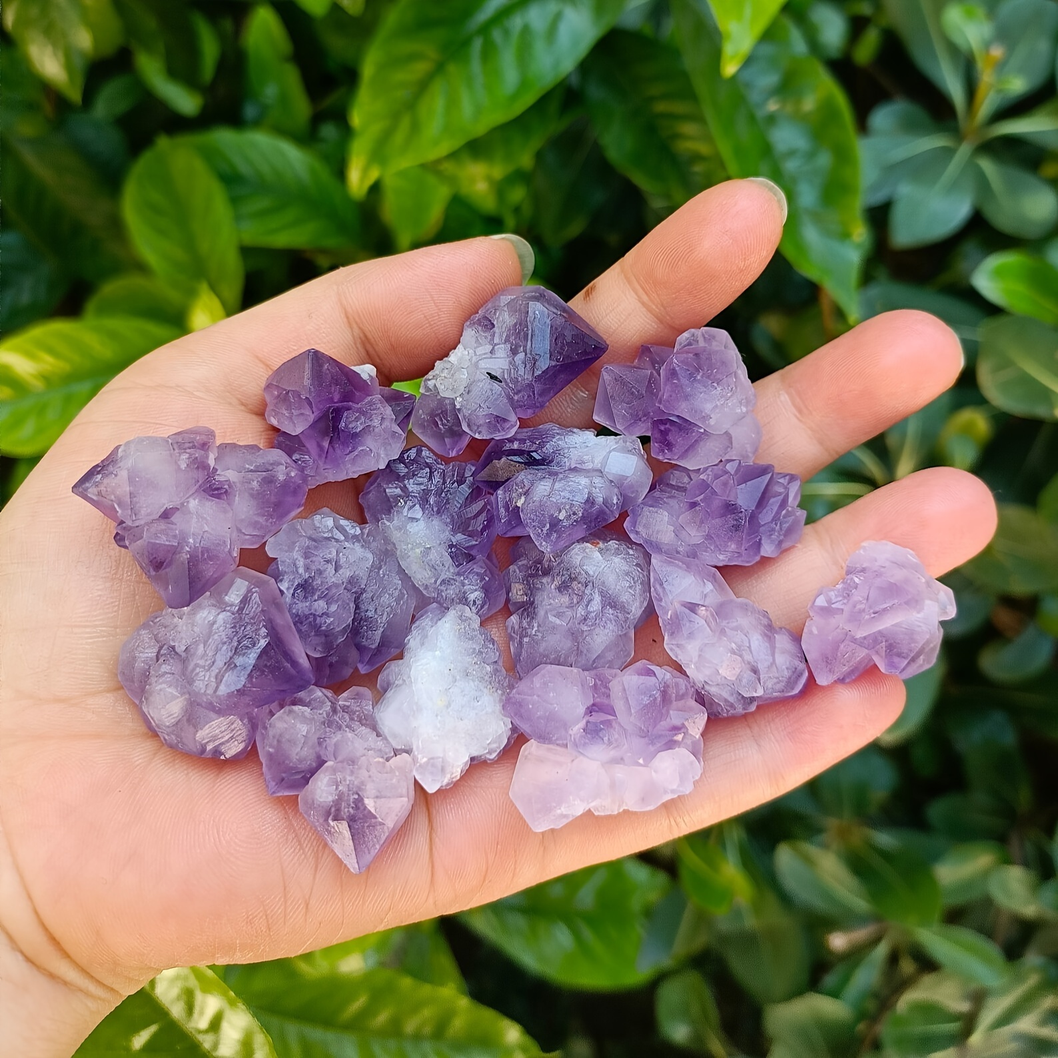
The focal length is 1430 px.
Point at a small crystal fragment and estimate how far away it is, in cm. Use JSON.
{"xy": [603, 741], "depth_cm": 23.6}
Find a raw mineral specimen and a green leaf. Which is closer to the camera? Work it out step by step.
Raw mineral specimen: pixel (192, 505), depth: about 24.0 cm
Green leaf: pixel (577, 924), depth: about 28.0 cm
Depths: 24.0 < 28.0
Answer: raw mineral specimen
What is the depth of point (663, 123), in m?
0.276
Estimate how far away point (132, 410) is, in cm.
25.2
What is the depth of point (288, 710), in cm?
23.3
